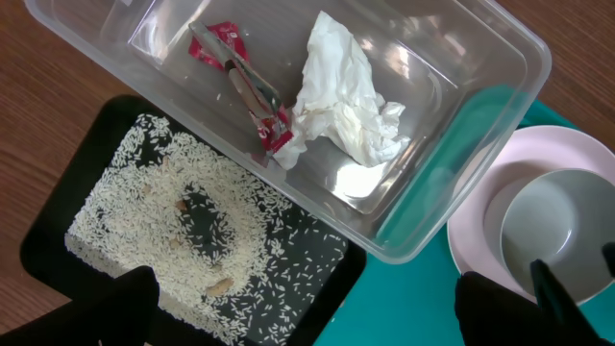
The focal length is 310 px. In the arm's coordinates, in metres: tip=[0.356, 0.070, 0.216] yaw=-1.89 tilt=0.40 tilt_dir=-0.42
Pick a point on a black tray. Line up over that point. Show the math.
Black tray: at (52, 264)
Going straight down, the gripper lands at: (298, 195)
Offset right in the image ~ -0.237 m
Offset up in the image ~ -0.066 m
Image right, in the arm's axes = (cos(yaw), sin(yaw)) = (cos(-1.89), sin(-1.89)) = (-0.314, -0.949)
Image up, in the arm's axes = (-sin(yaw), cos(yaw)) = (0.949, -0.314)
Move = offset right * image right + offset up * image up = -0.237 * (-0.314, -0.949) + (-0.066) * (0.949, -0.314) = (0.012, 0.246) m
Goal = tip + move = (0.356, 0.070) + (0.012, 0.246) = (0.368, 0.316) m
Length of the move = sqrt(0.012**2 + 0.246**2) = 0.246 m
Lined up before moving (within 0.02 m)? 0.246 >= 0.02, so no
